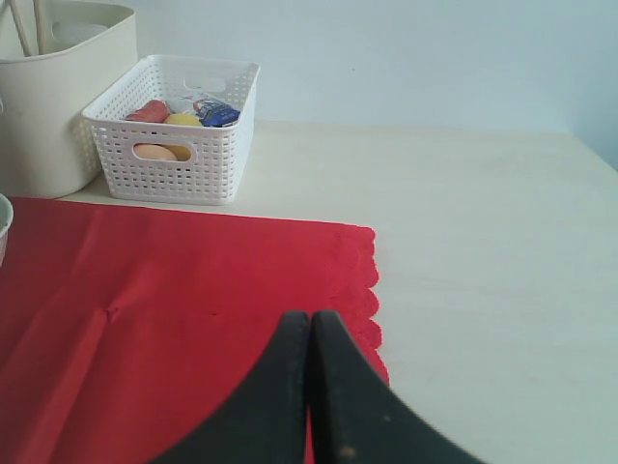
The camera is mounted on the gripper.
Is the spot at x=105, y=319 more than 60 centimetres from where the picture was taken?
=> no
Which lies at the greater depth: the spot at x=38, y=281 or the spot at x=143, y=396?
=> the spot at x=38, y=281
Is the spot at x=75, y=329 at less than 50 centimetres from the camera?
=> yes
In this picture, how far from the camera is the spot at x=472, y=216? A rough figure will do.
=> ~50 centimetres
